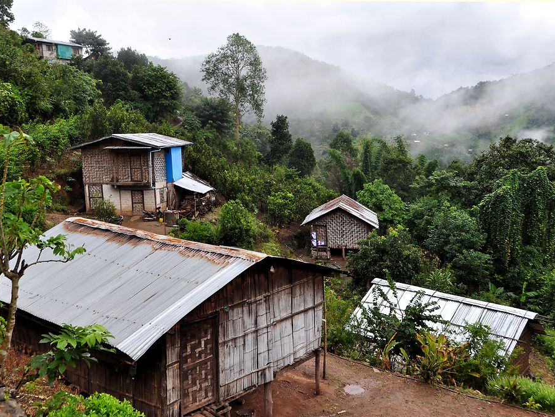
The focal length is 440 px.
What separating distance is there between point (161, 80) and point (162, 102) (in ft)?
5.22

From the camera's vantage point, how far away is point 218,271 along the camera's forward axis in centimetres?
794

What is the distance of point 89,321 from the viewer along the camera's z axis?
7422mm

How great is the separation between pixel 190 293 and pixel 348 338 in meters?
7.69

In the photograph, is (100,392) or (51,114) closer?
(100,392)

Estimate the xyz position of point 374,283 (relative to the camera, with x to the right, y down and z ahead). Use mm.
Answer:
(3822, 2951, 17424)

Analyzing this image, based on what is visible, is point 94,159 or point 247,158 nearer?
point 94,159

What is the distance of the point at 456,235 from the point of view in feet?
72.3

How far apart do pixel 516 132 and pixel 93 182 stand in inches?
2521

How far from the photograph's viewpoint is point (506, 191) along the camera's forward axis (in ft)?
69.9

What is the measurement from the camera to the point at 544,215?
70.6 ft

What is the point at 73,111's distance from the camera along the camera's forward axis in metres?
26.9

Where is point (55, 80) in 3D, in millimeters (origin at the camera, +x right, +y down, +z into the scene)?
(-13620, -7808, 26822)

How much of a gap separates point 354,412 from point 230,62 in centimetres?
2908

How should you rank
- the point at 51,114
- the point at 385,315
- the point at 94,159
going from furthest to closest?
the point at 51,114 > the point at 94,159 > the point at 385,315

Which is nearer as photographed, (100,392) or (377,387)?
(100,392)

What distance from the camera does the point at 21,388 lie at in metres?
5.73

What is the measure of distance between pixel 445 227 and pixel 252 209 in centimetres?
1050

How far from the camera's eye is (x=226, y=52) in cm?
3347

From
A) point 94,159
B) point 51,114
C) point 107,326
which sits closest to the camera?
point 107,326

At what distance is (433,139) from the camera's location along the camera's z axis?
252 ft

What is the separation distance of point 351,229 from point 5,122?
63.7 ft

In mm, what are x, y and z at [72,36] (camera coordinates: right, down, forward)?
(-19631, -16440, 41959)
